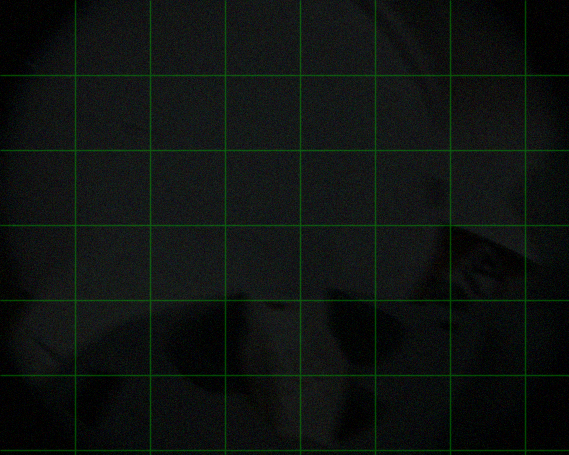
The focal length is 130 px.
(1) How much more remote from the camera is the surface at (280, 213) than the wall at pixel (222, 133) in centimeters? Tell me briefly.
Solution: 10.5 cm, approximately.
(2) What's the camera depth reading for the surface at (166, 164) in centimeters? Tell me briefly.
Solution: Looks like 19.8 cm.
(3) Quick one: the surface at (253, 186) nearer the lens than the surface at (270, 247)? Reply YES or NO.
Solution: YES
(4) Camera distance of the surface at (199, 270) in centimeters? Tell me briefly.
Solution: 29.0 cm, roughly.
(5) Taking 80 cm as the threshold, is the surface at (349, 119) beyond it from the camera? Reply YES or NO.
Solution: NO
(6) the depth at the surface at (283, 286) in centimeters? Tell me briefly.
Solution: 40.5 cm from the camera.
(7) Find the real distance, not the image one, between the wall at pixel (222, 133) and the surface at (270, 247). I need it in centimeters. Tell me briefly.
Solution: About 28.2 cm.
